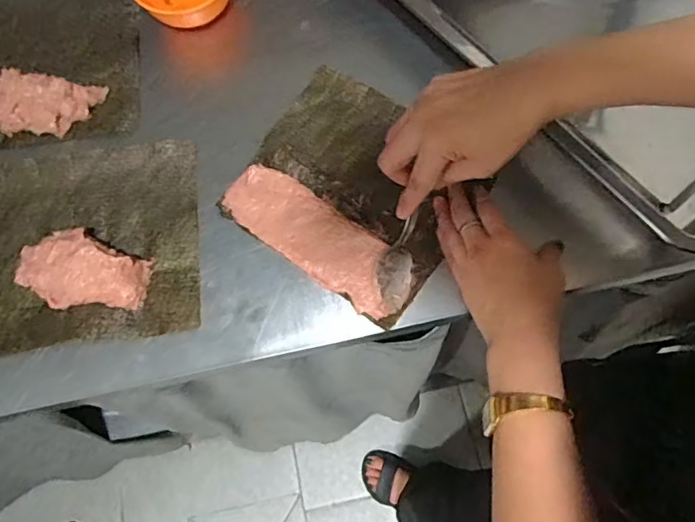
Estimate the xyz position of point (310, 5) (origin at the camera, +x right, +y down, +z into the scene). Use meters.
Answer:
(-0.040, -0.274, 0.572)

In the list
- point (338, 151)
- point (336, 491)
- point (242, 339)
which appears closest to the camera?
point (242, 339)

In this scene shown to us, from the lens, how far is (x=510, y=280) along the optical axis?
38.5cm

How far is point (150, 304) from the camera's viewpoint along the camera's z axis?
46.3 centimetres

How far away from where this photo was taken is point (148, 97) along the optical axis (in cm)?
53.7

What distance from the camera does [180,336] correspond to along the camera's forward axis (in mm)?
453

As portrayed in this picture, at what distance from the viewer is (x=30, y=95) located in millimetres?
514

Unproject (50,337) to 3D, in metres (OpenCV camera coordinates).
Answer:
(-0.251, 0.064, 0.449)

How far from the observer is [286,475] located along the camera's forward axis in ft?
3.95

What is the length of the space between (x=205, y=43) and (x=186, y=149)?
0.13 metres

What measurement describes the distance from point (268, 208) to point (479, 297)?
8.00 inches

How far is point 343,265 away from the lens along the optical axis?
18.12 inches

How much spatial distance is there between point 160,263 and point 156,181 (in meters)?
0.08

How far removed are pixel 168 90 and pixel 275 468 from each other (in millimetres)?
926

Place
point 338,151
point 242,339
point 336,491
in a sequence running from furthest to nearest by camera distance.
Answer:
point 336,491
point 338,151
point 242,339

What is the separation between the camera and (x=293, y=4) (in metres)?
0.57

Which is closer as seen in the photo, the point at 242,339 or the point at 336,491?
the point at 242,339

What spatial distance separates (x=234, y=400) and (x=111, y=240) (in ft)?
0.96

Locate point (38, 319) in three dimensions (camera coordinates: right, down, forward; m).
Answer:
(-0.267, 0.051, 0.459)

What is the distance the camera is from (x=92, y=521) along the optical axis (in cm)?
116.6

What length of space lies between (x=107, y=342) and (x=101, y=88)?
0.862 ft

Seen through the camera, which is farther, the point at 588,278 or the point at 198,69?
the point at 198,69
